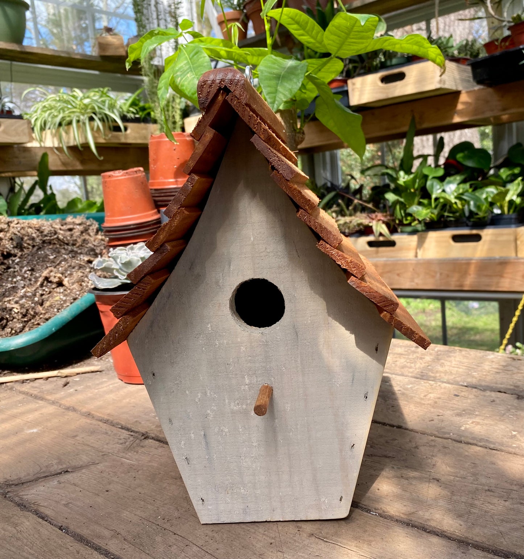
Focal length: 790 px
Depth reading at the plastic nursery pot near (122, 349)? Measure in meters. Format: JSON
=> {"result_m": 0.74}
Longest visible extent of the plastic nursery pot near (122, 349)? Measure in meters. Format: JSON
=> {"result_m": 0.09}
